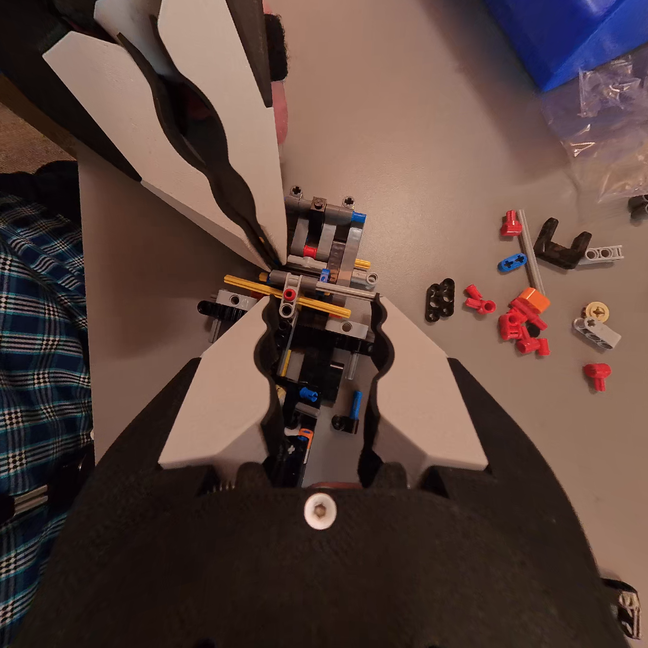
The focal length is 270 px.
the spot at pixel (161, 36) distance from lens: 9.1 cm
the spot at pixel (31, 0) distance from lens: 8.3 cm
the spot at pixel (444, 250) distance from lens: 17.1 cm
the spot at pixel (640, 185) distance from lens: 16.0 cm
the blue bin at (561, 35) distance from lens: 13.9 cm
